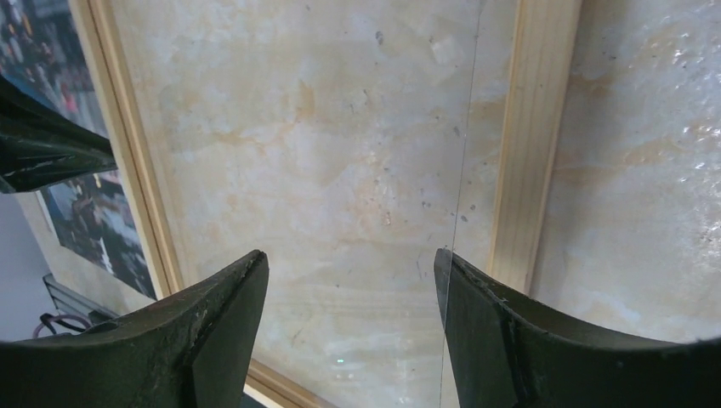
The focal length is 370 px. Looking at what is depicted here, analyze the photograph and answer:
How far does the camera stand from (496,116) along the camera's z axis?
0.508 ft

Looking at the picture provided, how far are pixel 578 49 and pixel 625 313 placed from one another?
110 mm

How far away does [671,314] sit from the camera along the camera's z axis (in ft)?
0.475

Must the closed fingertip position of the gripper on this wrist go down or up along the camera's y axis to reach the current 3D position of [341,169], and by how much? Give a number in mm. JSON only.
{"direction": "up", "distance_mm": 42}

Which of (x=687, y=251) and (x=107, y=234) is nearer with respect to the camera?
(x=687, y=251)

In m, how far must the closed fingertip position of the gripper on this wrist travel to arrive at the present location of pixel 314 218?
0.092

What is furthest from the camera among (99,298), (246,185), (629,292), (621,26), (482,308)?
(99,298)

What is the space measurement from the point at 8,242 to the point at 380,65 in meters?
0.816

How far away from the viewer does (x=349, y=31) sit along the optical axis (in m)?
0.178

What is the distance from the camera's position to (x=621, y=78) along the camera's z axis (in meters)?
0.127

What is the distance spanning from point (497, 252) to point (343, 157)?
0.311ft

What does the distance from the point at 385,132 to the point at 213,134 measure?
142 mm

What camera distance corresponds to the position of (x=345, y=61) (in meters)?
0.185

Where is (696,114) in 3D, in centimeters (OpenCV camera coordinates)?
(11.1, -3.1, 12.0)

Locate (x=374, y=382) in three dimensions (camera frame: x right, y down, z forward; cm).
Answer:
(1.0, 12.6, 26.1)

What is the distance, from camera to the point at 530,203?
159 mm

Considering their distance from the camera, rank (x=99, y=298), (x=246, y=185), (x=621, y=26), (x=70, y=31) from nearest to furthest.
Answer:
(x=621, y=26), (x=246, y=185), (x=70, y=31), (x=99, y=298)

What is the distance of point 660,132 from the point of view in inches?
5.01

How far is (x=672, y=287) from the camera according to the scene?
0.464ft

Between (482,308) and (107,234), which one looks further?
(107,234)

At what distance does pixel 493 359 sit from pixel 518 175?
0.093 meters

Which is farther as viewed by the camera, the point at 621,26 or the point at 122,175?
the point at 122,175

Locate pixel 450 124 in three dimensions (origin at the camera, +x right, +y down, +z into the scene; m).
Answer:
(0.041, -0.037, 0.167)

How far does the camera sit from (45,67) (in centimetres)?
36.7

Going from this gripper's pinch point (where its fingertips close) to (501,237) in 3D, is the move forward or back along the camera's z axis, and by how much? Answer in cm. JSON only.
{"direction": "forward", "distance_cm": 2.2}

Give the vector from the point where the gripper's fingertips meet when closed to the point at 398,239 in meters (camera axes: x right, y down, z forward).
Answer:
(0.025, -0.002, 0.057)

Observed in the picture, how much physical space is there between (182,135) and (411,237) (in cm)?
20.0
